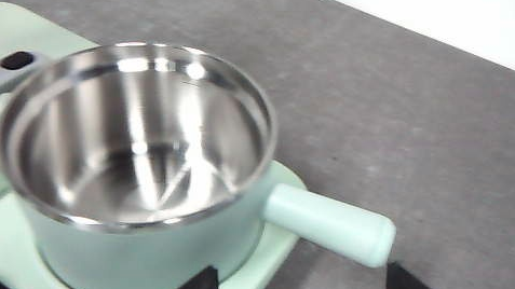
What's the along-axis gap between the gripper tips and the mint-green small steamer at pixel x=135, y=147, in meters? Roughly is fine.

0.23

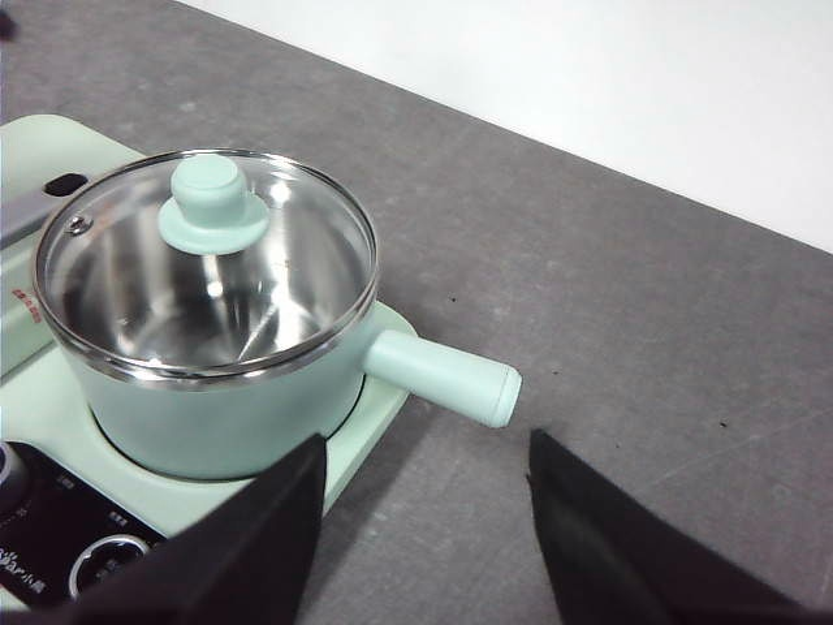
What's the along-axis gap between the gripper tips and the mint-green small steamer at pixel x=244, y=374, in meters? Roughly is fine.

0.11

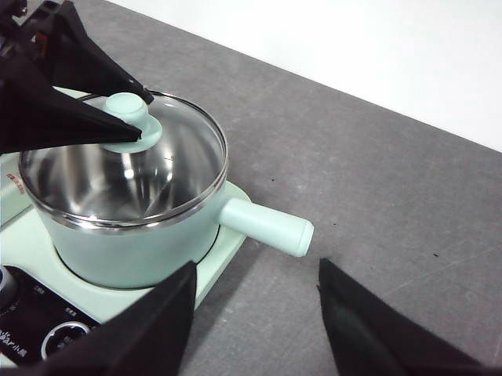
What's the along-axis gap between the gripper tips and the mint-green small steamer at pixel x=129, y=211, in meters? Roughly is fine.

0.12

